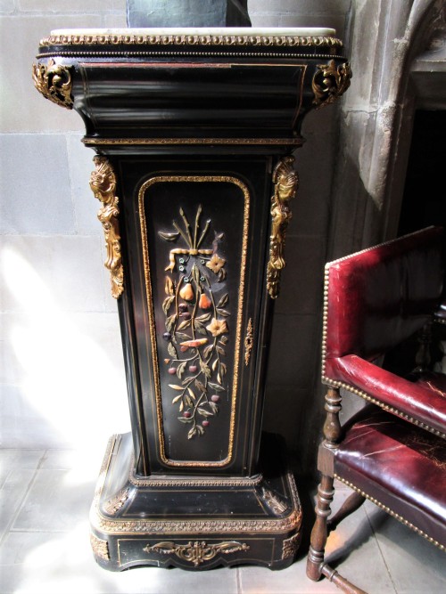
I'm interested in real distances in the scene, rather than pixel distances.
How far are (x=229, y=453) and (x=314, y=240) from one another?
2.49 ft

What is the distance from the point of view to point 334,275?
1194 mm

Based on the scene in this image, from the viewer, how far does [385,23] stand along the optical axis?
131 cm

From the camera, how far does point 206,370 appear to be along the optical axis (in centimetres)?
138

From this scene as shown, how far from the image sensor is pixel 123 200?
1201 mm

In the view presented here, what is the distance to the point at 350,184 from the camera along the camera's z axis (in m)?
1.52

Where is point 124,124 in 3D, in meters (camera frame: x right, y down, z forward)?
(-0.22, -0.38, 1.09)

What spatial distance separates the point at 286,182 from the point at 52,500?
1.39 meters

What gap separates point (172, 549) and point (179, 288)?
0.80m

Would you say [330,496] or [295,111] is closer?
[295,111]

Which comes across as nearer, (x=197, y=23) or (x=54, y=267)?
(x=197, y=23)

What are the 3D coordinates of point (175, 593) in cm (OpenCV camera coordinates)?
(-14, 87, 145)

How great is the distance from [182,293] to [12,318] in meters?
0.87

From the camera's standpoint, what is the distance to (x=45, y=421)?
6.51 feet

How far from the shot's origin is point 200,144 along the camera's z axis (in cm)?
113

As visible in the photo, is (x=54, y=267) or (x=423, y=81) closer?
(x=423, y=81)

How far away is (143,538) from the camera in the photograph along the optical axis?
1.46 m

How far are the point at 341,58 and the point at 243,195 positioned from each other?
364mm

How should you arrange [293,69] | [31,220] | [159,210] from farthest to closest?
[31,220] > [159,210] > [293,69]

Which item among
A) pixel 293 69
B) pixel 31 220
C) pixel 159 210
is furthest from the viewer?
pixel 31 220

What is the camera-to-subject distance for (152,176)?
1.18m

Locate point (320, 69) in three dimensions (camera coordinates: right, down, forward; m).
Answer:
(0.20, -0.47, 1.02)

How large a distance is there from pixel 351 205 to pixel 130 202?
71 cm
